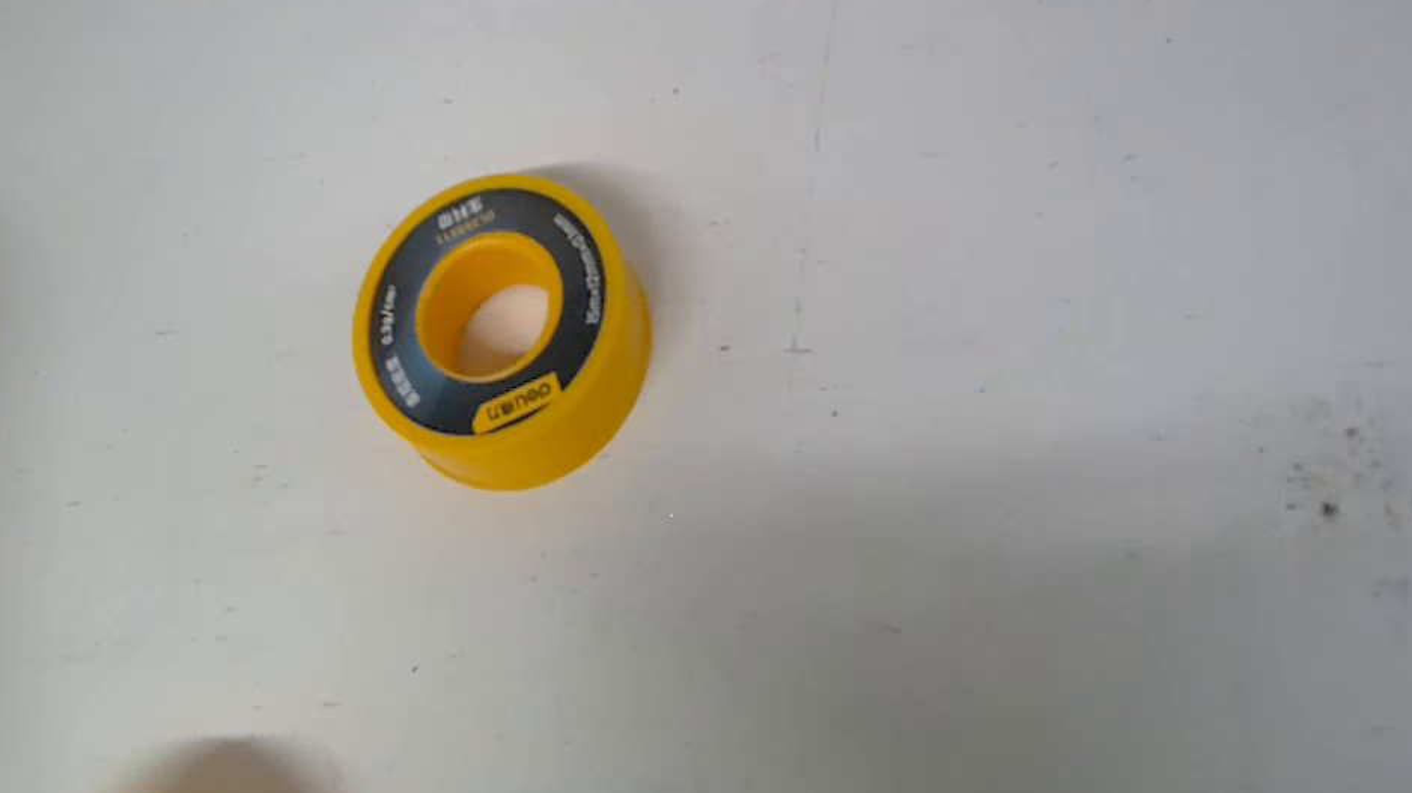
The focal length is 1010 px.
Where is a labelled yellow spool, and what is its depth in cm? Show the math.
Location: (508, 425)
Edge pixels: (419, 211), (584, 459)
Span in the image = √((584 - 419)² + (459 - 211)²) = 298 px
Real span ≈ 5.7 cm
Depth = focal length × real span / span in the image = 1010 × 5.7 / 298 = 19.3 cm
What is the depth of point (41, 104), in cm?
27.1
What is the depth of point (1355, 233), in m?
0.17
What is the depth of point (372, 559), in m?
0.20
